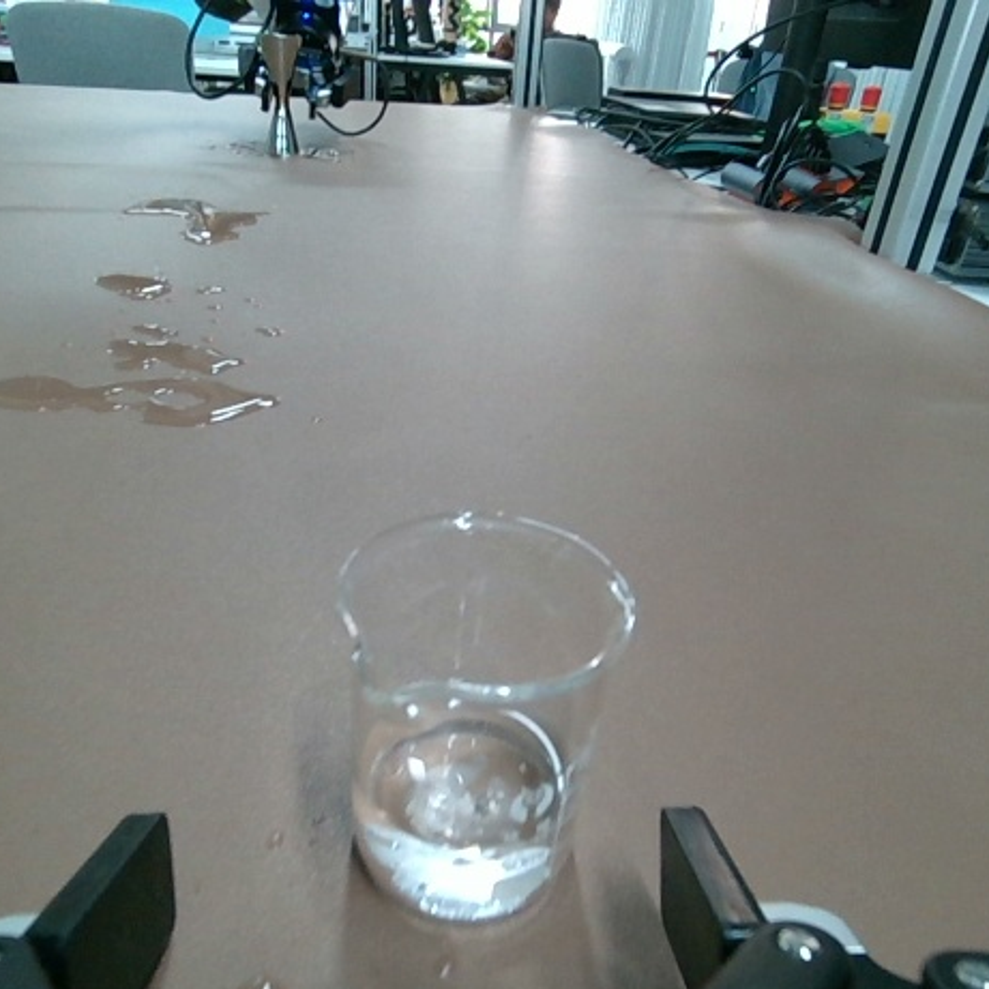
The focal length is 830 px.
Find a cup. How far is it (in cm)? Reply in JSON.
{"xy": [492, 623], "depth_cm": 23.9}
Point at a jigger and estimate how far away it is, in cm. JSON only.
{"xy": [277, 43], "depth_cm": 84.0}
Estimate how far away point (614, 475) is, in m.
0.320
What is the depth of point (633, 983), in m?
0.152
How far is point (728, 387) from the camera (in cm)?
40.5
